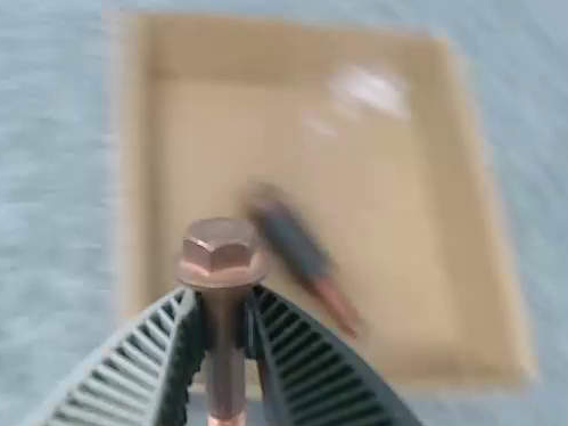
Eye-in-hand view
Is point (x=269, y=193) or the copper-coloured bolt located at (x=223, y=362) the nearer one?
the copper-coloured bolt located at (x=223, y=362)
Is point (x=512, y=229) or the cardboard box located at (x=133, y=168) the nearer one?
the cardboard box located at (x=133, y=168)
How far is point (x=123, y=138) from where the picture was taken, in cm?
Depth: 23.0 cm.
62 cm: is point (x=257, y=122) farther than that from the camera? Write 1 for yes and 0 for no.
0
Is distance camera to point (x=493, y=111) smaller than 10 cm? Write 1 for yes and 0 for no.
0
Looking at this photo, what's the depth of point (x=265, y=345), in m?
I'd say 0.102 m.
